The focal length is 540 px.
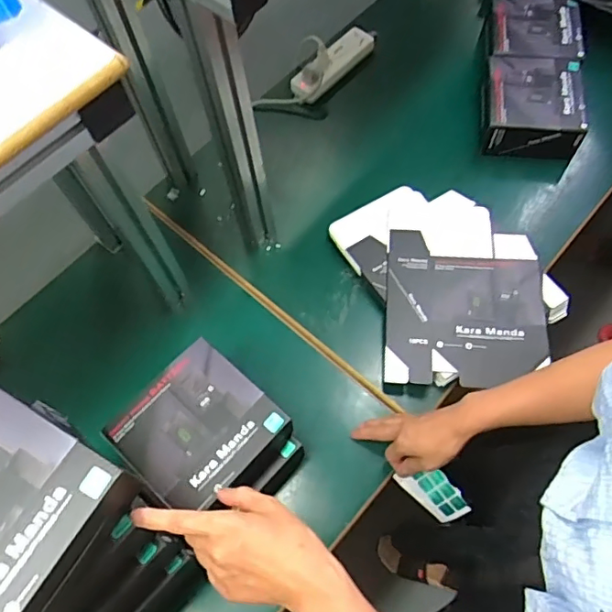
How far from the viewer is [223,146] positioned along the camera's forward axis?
0.689 metres

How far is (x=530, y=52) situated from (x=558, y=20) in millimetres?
93

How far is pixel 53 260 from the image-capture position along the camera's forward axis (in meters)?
1.171

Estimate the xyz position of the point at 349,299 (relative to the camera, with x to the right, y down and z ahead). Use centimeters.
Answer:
(6.7, -1.1, 83.0)

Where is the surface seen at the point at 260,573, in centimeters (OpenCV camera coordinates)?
(-3.6, 21.0, 42.7)

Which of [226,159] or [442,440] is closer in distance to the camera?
[442,440]

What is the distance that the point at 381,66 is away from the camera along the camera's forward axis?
1045 mm

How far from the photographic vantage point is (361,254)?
32.55 inches

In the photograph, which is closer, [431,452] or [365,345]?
[431,452]

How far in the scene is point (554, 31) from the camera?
0.923 metres

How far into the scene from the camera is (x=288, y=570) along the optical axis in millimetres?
421

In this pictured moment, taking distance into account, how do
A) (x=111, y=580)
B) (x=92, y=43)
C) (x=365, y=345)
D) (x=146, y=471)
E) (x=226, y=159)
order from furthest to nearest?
(x=365, y=345), (x=226, y=159), (x=146, y=471), (x=111, y=580), (x=92, y=43)

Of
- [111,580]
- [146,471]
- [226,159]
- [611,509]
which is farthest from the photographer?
[226,159]

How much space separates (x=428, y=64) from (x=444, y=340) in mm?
614

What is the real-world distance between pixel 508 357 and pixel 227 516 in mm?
462

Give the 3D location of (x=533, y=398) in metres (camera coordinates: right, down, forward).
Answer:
(0.240, 0.097, 0.573)

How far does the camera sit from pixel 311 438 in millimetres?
787

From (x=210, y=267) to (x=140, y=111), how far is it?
0.248m

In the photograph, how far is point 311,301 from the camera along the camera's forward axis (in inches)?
32.79

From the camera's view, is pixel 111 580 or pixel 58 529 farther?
pixel 111 580

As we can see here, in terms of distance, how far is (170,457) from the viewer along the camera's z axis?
23.80 inches

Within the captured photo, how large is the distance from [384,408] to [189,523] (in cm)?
39.0

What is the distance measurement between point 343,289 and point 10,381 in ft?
1.704
